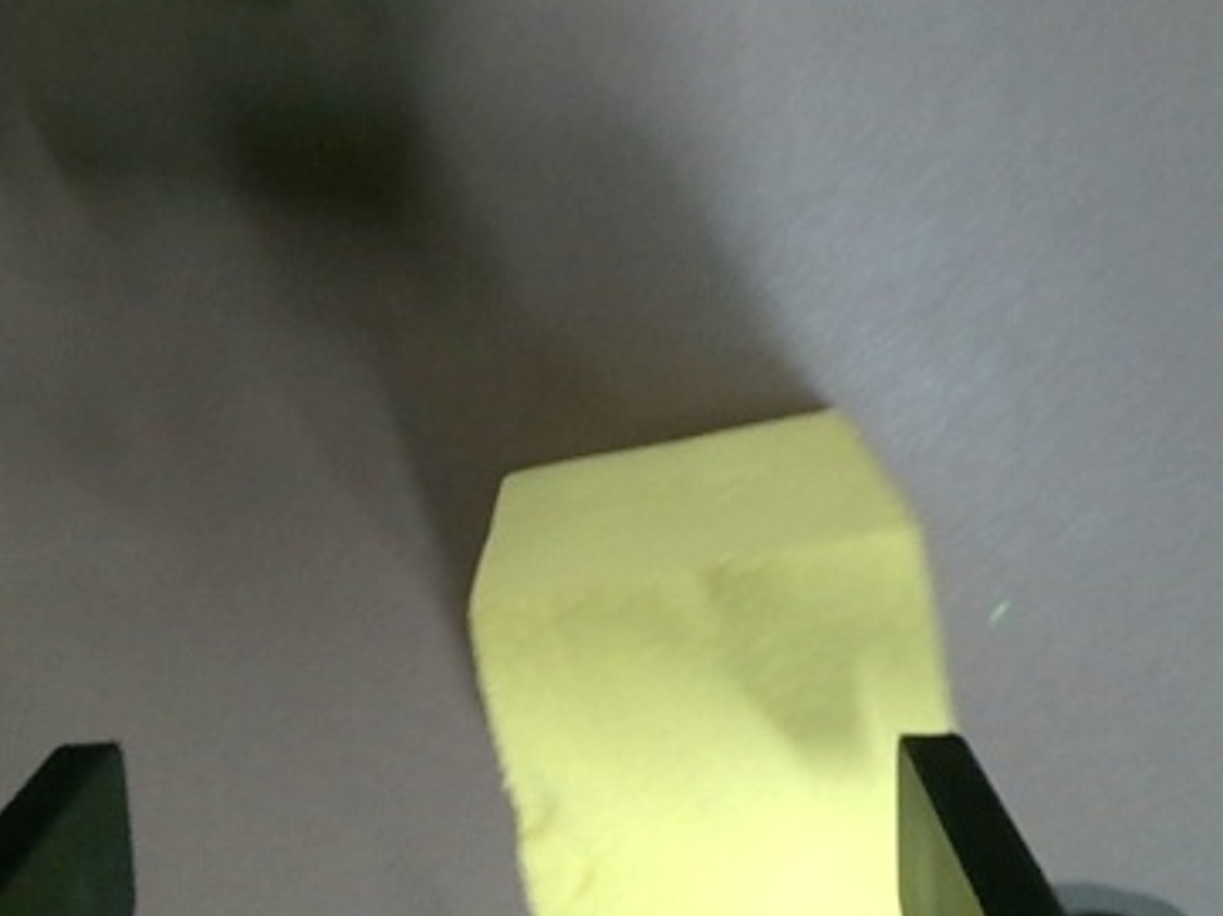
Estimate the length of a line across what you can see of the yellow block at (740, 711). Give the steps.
Real span ≈ 5.5 cm
Edges: (503, 759), (943, 672)
Apparent span = √((943 - 503)² + (759 - 672)²) = 449 px
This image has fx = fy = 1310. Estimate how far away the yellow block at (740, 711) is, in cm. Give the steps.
Distance from the camera = focal length × real span / apparent span = 1310 × 5.5 / 449 = 16.0 cm
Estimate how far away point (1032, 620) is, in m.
0.224
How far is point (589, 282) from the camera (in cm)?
21.8
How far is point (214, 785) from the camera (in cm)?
23.0
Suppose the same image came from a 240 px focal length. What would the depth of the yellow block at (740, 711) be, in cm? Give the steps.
Distance from the camera = focal length × real span / apparent span = 240 × 5.5 / 449 = 2.9 cm
